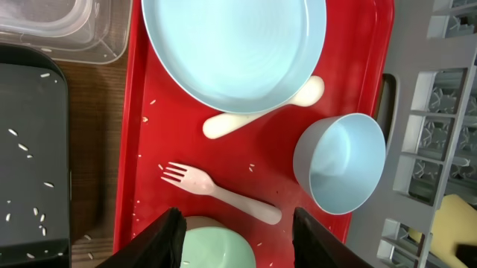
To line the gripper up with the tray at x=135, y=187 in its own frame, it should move 10 cm to the left and 7 cm down.
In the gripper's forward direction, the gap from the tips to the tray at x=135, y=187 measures 11 cm.
